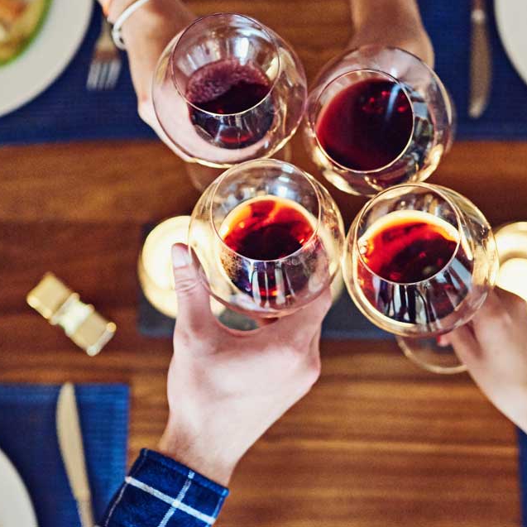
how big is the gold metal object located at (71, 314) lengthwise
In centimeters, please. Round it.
About 7 centimeters.
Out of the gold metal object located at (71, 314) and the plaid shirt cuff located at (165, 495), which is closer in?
The plaid shirt cuff.
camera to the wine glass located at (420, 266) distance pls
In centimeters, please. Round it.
About 65 centimeters.
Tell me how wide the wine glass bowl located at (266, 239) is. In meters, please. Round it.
About 0.10 meters.
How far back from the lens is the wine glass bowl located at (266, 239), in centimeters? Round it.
About 67 centimeters.
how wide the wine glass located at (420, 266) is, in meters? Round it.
About 0.10 meters.
